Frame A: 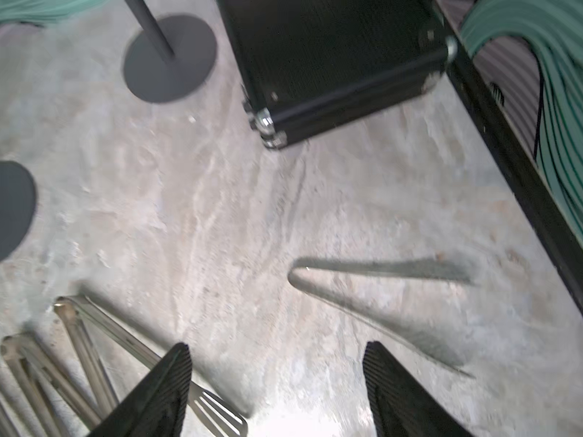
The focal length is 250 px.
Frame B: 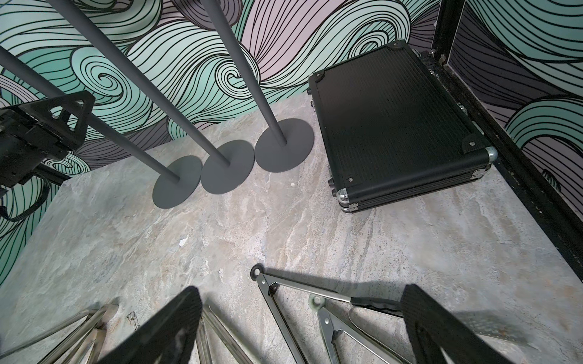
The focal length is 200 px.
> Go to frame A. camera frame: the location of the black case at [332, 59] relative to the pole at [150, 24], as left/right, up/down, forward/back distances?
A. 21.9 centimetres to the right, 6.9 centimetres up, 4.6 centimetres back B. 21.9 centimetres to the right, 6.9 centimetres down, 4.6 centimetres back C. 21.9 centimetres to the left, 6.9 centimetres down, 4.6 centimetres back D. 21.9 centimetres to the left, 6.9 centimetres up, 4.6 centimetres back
B
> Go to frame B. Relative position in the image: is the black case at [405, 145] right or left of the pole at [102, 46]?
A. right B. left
A
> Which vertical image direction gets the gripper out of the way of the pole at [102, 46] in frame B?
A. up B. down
B
